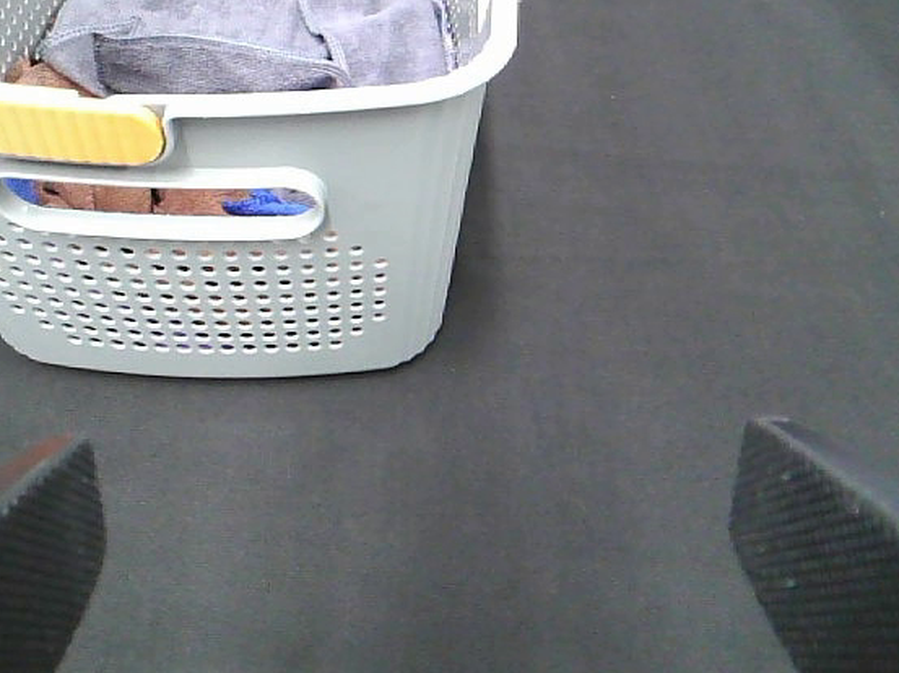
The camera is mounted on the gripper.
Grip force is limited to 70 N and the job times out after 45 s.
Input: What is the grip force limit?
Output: 70 N
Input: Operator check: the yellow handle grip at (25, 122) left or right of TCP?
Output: left
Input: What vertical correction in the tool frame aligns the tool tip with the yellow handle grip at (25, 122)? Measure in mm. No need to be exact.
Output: up by 26 mm
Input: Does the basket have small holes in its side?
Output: Yes, there are rows of small holes in its side.
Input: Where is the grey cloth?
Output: The grey cloth is in the basket, on top of the brown cloth.
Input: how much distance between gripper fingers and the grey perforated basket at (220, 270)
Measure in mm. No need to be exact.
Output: approximately 228 mm
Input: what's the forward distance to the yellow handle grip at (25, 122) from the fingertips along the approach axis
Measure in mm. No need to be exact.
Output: approximately 159 mm
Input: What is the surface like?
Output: A plain dark grey surface
